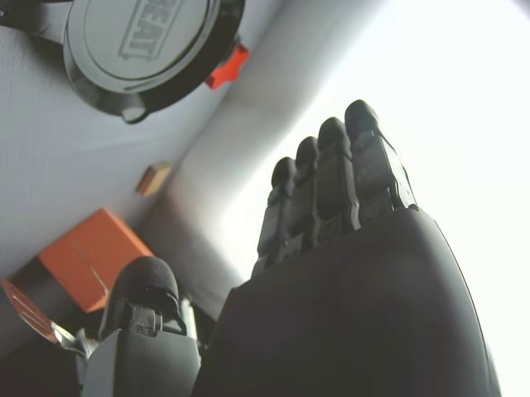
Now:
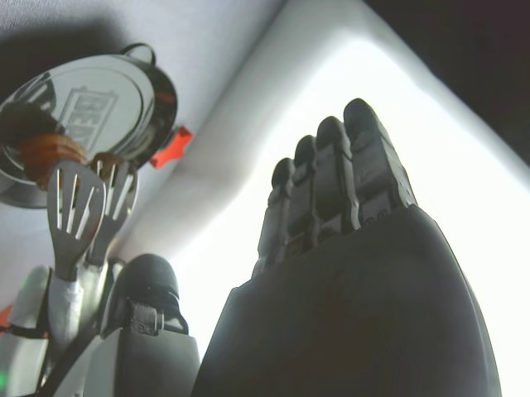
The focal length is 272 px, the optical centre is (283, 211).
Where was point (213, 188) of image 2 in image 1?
[264, 118]
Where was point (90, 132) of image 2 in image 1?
[159, 33]
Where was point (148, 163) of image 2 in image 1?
[205, 81]
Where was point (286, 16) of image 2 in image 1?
out of view
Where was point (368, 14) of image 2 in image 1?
out of view
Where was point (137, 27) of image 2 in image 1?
out of view
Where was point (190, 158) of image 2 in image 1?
[241, 84]
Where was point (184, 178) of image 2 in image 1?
[234, 106]
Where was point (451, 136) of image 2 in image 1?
out of view
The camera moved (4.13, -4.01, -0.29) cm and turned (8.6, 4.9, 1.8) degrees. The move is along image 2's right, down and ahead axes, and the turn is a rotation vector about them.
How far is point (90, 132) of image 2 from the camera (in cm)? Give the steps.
Match in image 1: (159, 33)
Lens distortion: small
Corrected for the turn = (159, 33) rotated by (-8.6, -4.9, -1.8) degrees = (136, 84)
Shift in y = 84 − 132 = -48 px
Pixels from centre = 84 − 211 = -127 px
Depth = (focal length × move down − pixels from centre × move ahead) / shift = (272 × (-4.01) − (-127) × (-0.29)) / (-48) = (-1090.72 − 36.83) / (-48) = -1127.55 / (-48) = 23.5 cm
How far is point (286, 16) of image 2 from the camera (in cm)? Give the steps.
Match in image 1: out of view, so can't triangulate
Estimated depth ≈ 31.5 cm
